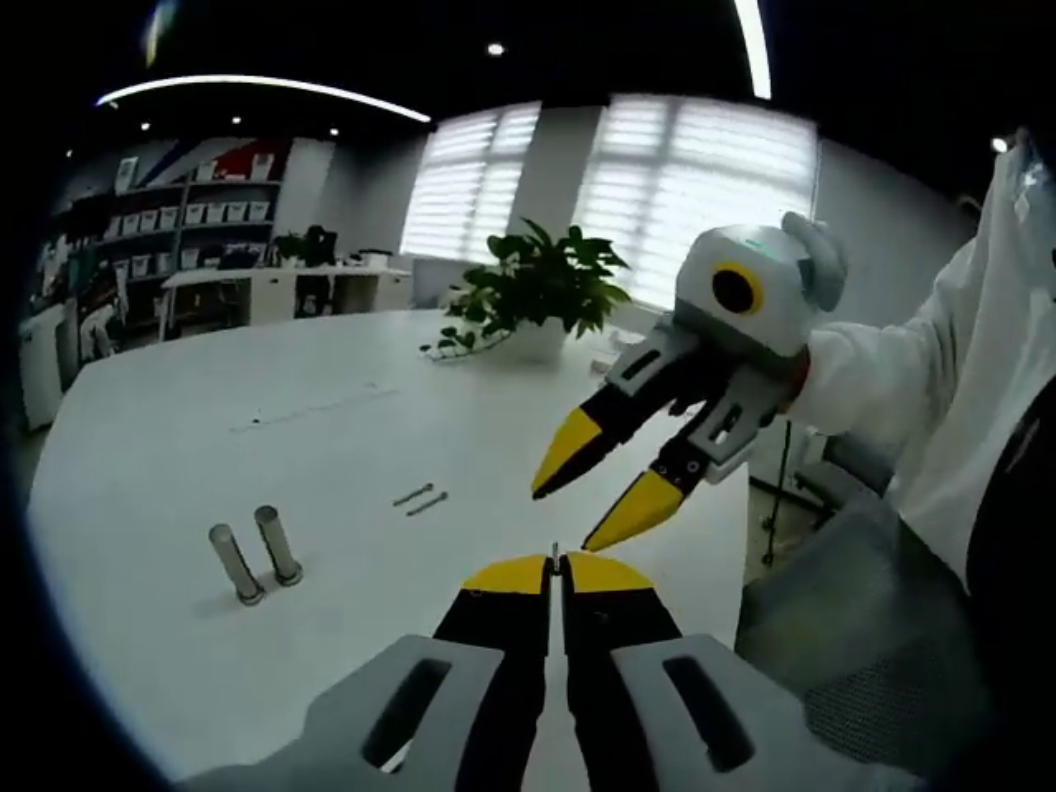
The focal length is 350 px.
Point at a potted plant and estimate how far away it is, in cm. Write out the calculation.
Position in the image: (548, 289)
Opposite edges: (469, 286), (626, 292)
Size in the image = √((626 − 469)² + (292 − 286)²) = 157 px
Actual size ≈ 37.1 cm
Distance from the camera = focal length × actual size ÷ size in the image = 350 × 37.1 ÷ 157 = 82.7 cm
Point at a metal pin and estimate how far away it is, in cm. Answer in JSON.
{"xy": [287, 570], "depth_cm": 18.5}
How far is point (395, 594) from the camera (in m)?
0.217
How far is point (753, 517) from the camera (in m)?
1.697
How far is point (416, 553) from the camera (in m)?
0.262
